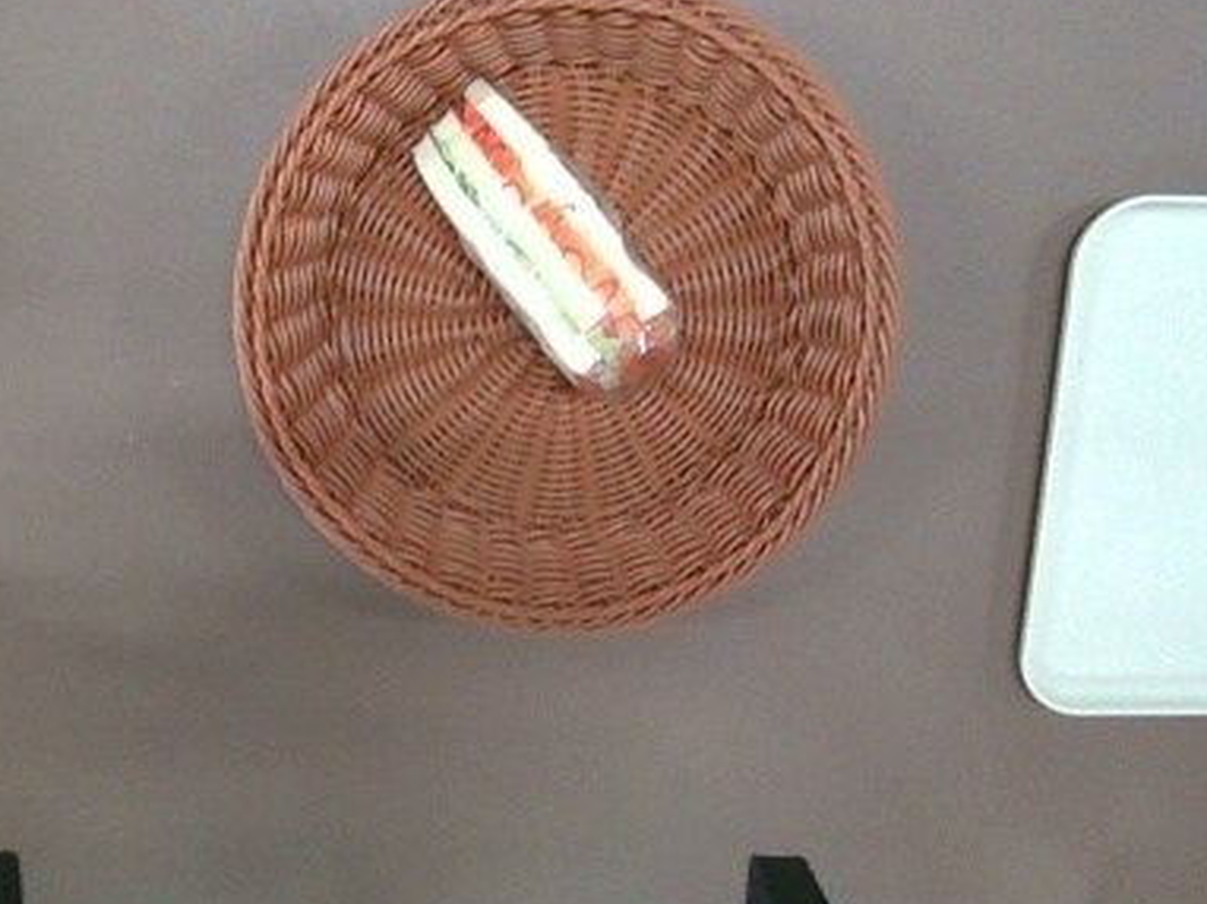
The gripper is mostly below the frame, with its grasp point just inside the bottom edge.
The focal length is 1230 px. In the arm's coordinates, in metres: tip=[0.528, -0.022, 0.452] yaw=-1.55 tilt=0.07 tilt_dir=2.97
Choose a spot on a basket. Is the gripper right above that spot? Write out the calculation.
Basket: at (383, 434)
Where the gripper would land: (466, 381)
Gap right in the image ≈ -0.041 m
Gap up in the image ≈ -0.025 m
Image right, in the arm's axes = (cos(yaw), sin(yaw)) = (cos(-1.55), sin(-1.55)) = (0.021, -1.000)
Image up, in the arm's axes = (-sin(yaw), cos(yaw)) = (1.000, 0.021)
Move = gap right × image right + gap up × image up = -0.041 × (0.021, -1.000) + (-0.025) × (1.000, 0.021) = (-0.026, 0.040) m
New position = tip + move = (0.528, -0.022) + (-0.026, 0.040) = (0.502, 0.018) m
Length of the move = √((-0.026)² + 0.040²) = 0.048 m
Lined up (within 0.02 m)? 0.048 ≥ 0.02, so no
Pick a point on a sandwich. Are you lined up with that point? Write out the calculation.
Sandwich: at (545, 238)
Where the gripper would land: (466, 381)
Gap right in the image ≈ 0.034 m
Gap up in the image ≈ 0.070 m
Image right, in the arm's axes = (cos(yaw), sin(yaw)) = (cos(-1.55), sin(-1.55)) = (0.021, -1.000)
Image up, in the arm's axes = (-sin(yaw), cos(yaw)) = (1.000, 0.021)
Move = gap right × image right + gap up × image up = 0.034 × (0.021, -1.000) + 0.070 × (1.000, 0.021) = (0.071, -0.033) m
New position = tip + move = (0.528, -0.022) + (0.071, -0.033) = (0.599, -0.055) m
Length of the move = √(0.071² + (-0.033)²) = 0.078 m
Lined up (within 0.02 m)? 0.078 ≥ 0.02, so no
